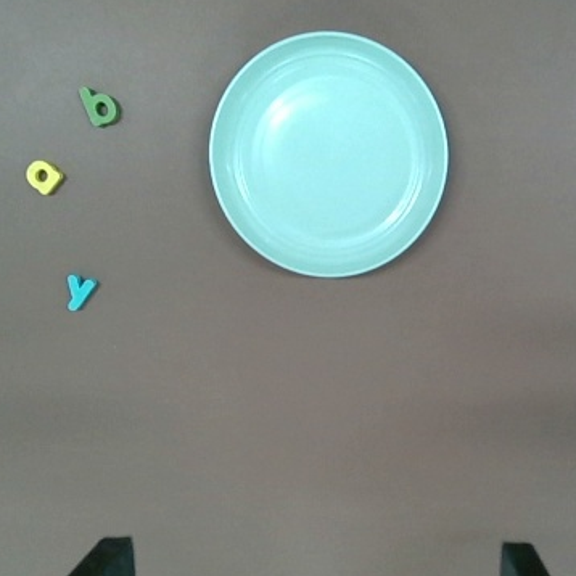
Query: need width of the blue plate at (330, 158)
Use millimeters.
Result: ~197 millimetres
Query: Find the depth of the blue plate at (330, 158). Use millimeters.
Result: ~536 millimetres
